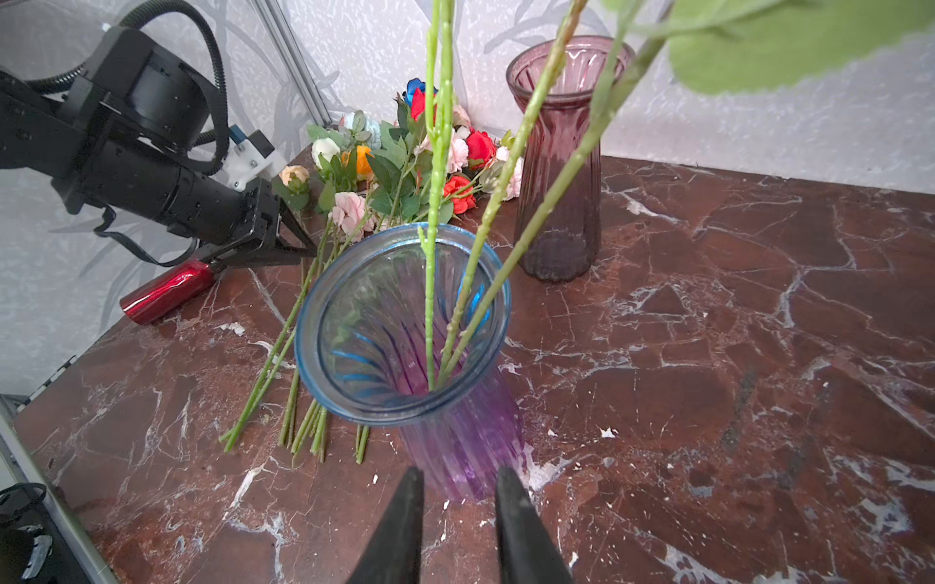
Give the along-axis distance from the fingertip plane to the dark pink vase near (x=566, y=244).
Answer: 28.0cm.
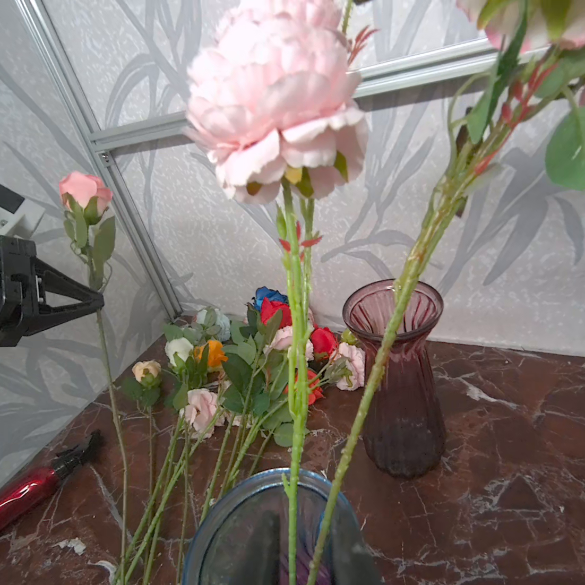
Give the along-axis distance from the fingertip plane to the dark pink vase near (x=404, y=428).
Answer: 24.3cm.
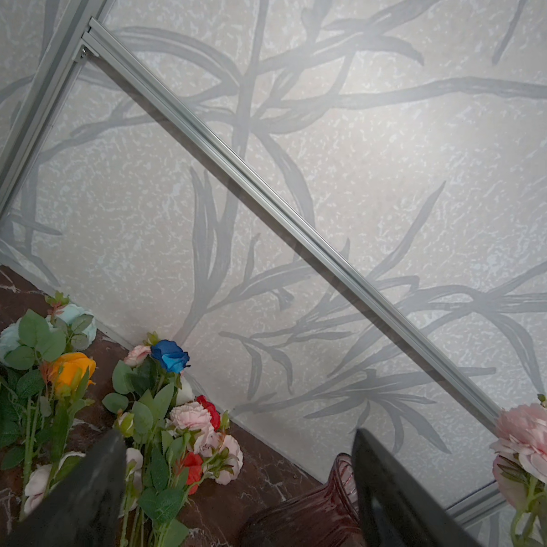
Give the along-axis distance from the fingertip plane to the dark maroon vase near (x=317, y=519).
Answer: 16.8cm.
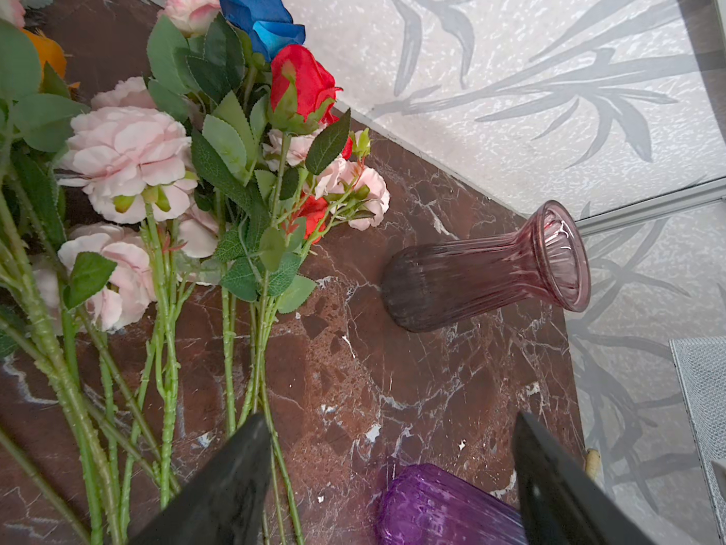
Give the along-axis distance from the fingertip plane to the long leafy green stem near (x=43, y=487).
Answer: 6.6cm.
